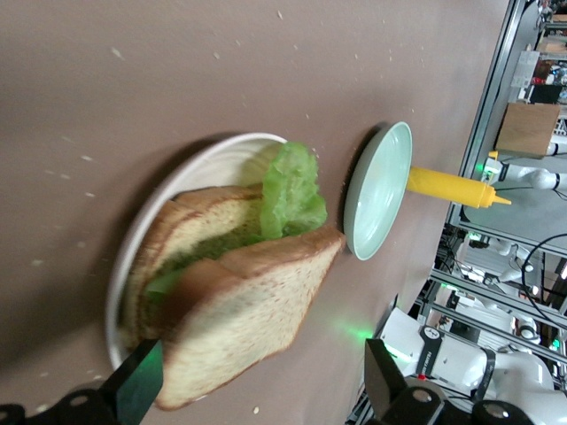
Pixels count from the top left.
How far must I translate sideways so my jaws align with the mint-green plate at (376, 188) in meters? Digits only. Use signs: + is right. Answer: +0.145
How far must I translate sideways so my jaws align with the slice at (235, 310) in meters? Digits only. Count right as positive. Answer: -0.019
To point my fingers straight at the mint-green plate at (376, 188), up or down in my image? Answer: up
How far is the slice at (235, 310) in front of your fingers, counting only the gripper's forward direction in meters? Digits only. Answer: 0.029
